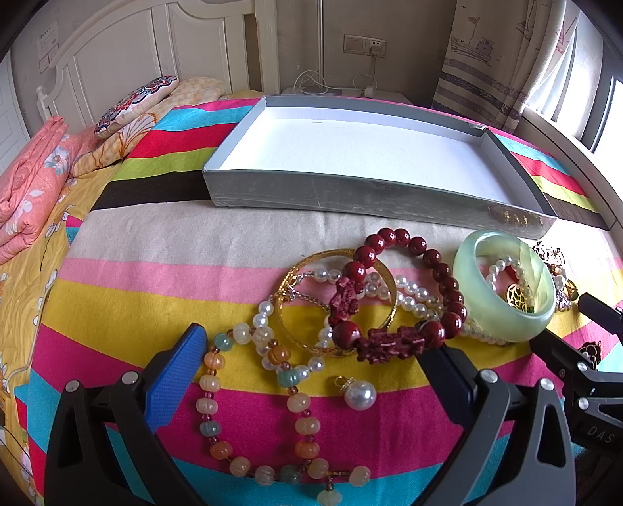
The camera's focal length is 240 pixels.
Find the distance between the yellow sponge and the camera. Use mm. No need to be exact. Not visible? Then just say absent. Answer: absent
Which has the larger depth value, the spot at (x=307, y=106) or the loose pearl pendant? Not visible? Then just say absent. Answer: the spot at (x=307, y=106)
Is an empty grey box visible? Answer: yes
